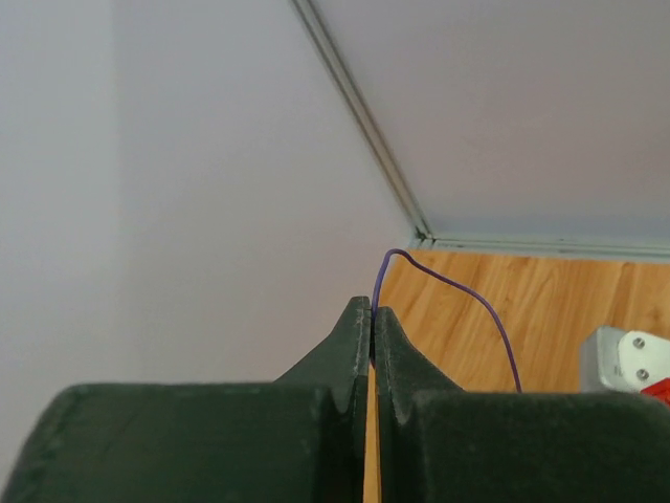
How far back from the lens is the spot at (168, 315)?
approximately 62.1cm

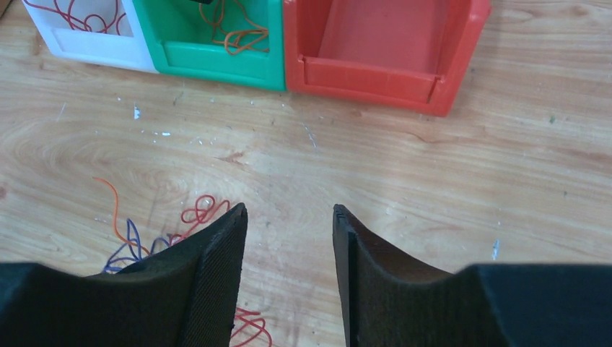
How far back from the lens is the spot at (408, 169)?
approximately 24.0cm

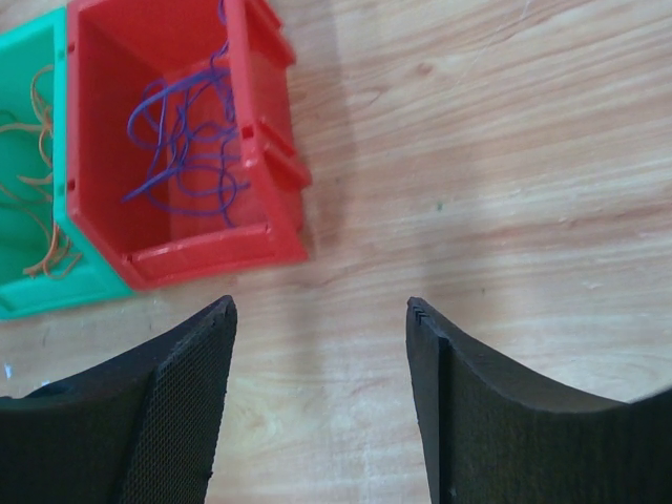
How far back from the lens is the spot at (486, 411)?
approximately 6.8cm

